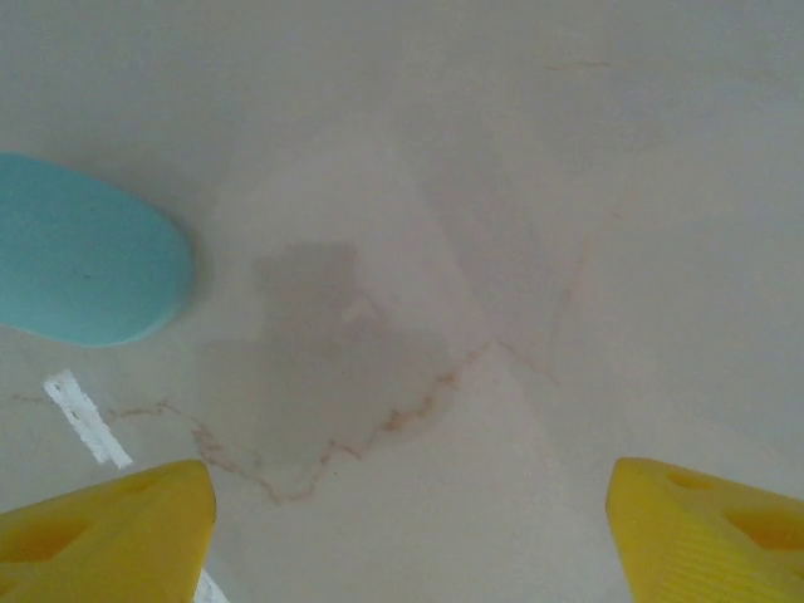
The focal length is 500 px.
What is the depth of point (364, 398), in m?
0.159
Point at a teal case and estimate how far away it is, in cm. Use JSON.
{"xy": [96, 266], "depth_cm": 12.0}
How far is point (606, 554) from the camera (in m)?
0.177
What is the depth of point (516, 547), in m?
0.171
